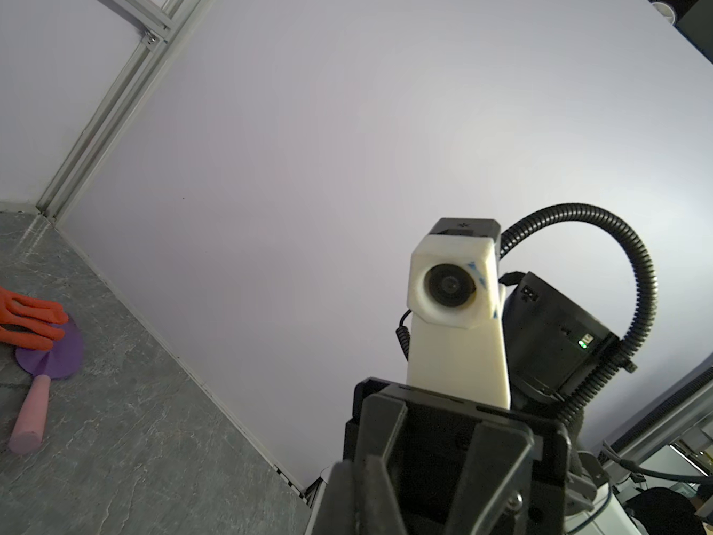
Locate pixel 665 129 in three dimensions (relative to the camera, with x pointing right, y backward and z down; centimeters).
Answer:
(47.8, -57.1, -19.9)

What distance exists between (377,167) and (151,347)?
0.490 metres

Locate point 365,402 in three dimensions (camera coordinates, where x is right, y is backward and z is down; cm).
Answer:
(0.4, -16.0, 5.7)

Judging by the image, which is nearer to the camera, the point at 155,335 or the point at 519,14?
the point at 519,14

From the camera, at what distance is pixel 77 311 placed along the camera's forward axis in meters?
0.556

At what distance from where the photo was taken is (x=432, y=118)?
23.99 inches

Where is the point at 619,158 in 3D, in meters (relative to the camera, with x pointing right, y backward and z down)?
(0.416, -0.583, -0.160)

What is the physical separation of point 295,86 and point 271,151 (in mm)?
112

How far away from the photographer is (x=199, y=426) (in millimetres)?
572

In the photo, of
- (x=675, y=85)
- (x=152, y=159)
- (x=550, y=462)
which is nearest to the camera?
(x=550, y=462)

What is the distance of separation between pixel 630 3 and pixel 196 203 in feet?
2.515

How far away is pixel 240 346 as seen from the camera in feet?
2.224

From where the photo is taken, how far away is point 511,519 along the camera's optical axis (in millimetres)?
132

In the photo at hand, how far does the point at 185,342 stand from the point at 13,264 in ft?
0.921

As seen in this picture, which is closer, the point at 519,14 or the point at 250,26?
the point at 519,14

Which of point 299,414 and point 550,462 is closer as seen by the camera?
point 550,462

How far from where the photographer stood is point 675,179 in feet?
1.887

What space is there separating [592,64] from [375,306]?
19.56 inches

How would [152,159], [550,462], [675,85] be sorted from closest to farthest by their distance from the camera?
1. [550,462]
2. [675,85]
3. [152,159]

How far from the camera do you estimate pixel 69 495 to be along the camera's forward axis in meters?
0.379

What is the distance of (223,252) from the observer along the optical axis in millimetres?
668

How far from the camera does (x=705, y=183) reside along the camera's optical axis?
570 mm

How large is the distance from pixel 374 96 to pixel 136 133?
44.5 cm
